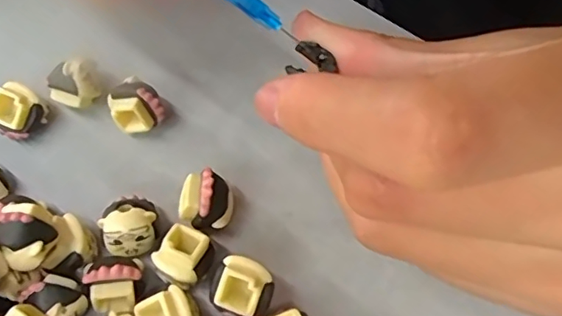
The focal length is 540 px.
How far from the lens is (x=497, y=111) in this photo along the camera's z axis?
0.077m

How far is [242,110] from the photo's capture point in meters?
0.175

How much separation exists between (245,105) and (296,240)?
47mm

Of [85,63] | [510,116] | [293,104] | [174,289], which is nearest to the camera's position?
[510,116]

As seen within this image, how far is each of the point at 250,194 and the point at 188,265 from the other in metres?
0.032

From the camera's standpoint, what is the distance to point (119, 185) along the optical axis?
0.163 m

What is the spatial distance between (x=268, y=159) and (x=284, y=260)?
0.104 ft

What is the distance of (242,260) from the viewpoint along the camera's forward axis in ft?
0.468

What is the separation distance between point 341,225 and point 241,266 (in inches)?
1.38

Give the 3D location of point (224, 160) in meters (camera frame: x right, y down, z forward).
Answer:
(-0.018, 0.001, 0.168)

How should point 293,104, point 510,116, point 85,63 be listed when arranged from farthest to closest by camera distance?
1. point 85,63
2. point 293,104
3. point 510,116

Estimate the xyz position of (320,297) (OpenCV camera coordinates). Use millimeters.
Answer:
(10, 38, 152)

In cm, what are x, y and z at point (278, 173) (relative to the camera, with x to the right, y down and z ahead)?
(-0.1, 0.5, 16.6)

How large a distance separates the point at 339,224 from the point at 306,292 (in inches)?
0.89

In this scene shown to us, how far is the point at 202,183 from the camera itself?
0.148 metres

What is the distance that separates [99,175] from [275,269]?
0.061 metres

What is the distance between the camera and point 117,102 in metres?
0.159

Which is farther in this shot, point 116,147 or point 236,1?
point 116,147

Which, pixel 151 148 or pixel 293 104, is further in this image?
pixel 151 148

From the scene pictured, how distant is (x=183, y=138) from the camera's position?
17.0 cm

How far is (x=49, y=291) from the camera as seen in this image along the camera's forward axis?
13.4cm

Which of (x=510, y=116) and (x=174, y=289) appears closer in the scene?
(x=510, y=116)

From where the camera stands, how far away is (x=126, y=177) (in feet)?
0.537
